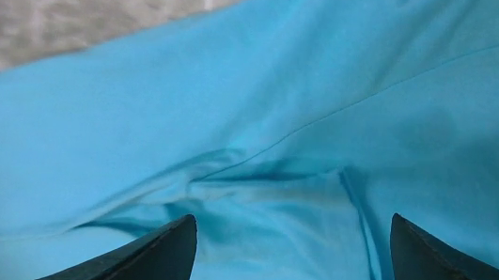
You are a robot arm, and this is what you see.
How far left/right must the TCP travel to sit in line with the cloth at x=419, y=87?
Right: 0.058m.
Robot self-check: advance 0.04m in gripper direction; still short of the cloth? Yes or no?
Yes.
